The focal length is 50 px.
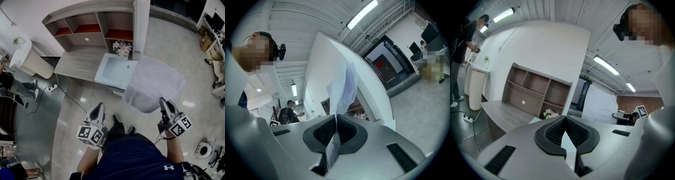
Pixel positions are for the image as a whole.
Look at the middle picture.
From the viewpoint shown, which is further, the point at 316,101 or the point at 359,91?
the point at 316,101

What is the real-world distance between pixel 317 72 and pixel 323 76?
0.251m

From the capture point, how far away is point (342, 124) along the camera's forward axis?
8.4cm

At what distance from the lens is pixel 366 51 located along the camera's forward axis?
2.384 metres

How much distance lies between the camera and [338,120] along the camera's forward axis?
96mm

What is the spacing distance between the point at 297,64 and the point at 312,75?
78.6 centimetres

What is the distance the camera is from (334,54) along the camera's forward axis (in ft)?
2.506

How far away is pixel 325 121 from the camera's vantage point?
2.99 inches

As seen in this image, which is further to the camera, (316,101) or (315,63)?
(316,101)

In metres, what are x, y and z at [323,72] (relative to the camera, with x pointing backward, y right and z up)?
(-1.063, -0.297, 0.354)

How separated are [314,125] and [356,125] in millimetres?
59

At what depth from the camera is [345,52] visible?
0.858 metres

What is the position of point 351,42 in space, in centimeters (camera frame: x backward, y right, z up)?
(-173.2, 55.3, 188.3)

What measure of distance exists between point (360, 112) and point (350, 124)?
68.4cm

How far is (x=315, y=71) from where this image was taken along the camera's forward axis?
134.0 cm

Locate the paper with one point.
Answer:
[342, 88]

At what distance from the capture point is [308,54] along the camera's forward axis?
1.423m
